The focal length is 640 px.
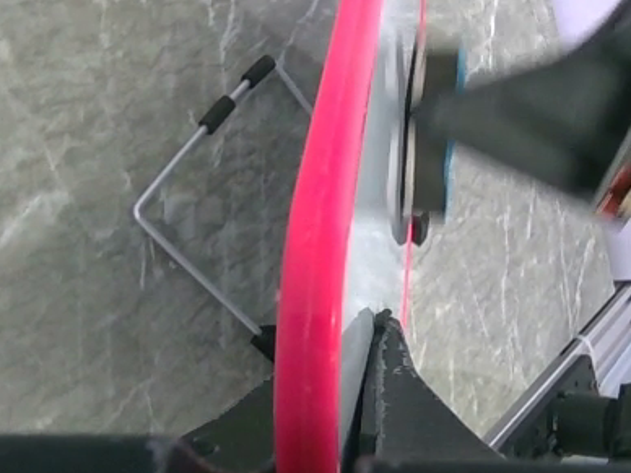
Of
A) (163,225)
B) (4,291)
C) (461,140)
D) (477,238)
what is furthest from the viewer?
(477,238)

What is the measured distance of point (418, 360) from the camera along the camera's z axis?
51.5cm

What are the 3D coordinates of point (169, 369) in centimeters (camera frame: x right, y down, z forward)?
(-8.1, 7.5, 36.6)

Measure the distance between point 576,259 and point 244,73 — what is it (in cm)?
49.1

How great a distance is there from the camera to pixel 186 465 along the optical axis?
37mm

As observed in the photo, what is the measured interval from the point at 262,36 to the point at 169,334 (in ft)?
0.678

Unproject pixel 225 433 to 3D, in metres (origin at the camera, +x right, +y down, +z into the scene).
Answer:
(-0.011, 0.025, 0.082)

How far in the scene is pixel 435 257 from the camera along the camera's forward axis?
1.776 feet

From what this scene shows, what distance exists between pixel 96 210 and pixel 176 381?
4.11 inches

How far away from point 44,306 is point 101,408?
61mm

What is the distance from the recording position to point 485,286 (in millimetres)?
591

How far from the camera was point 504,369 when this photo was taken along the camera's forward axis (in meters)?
0.603

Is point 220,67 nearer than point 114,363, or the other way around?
point 114,363

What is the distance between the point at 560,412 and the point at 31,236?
1.758 ft

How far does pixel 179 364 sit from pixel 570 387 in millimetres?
479

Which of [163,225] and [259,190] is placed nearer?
[163,225]

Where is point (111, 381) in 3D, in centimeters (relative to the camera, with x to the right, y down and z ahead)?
(-10.6, 7.6, 34.3)

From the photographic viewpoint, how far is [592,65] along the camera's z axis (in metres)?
0.231

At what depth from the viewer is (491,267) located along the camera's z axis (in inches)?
23.76

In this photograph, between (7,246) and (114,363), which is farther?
(114,363)

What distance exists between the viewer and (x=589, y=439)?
23.85 inches

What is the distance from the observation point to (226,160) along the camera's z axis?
407mm

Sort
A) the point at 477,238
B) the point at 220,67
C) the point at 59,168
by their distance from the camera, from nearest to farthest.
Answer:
the point at 59,168
the point at 220,67
the point at 477,238
